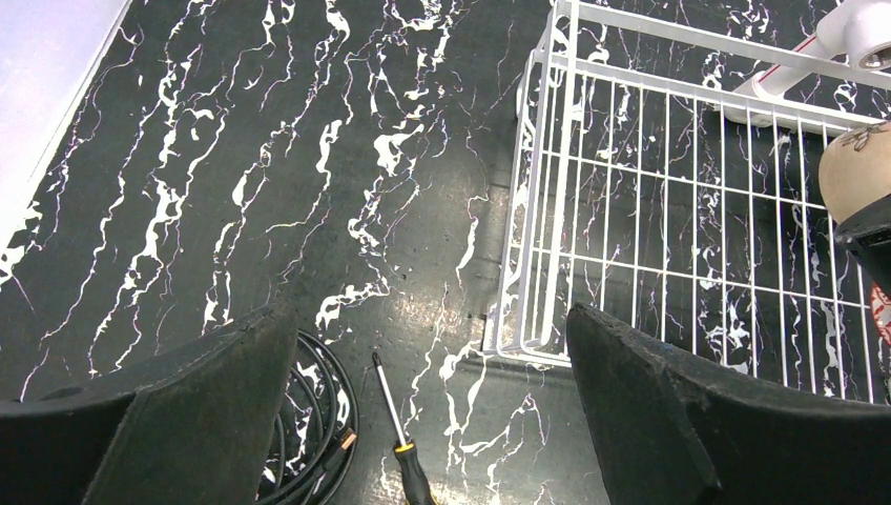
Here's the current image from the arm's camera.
The along-axis distance from the fingertips to the rack located at (x=672, y=242) works out to 19.8 centimeters.
The distance separating the screwdriver located at (x=401, y=442) from the fingertips is 22.9 centimeters.
The rack located at (x=672, y=242) lies to the gripper's right.
